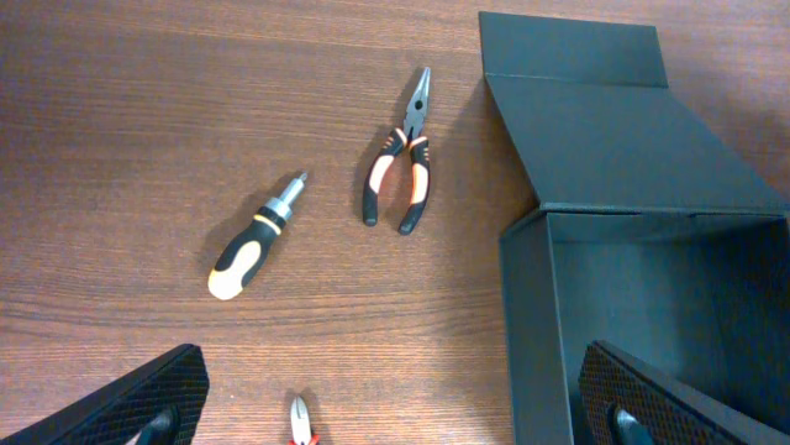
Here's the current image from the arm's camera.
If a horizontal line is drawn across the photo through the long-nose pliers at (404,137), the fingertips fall below it.
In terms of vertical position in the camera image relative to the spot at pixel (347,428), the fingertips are further up.
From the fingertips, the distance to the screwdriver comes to 227 mm.
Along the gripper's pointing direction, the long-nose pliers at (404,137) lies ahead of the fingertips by 278 mm.
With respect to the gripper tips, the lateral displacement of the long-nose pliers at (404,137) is 8 mm to the right.
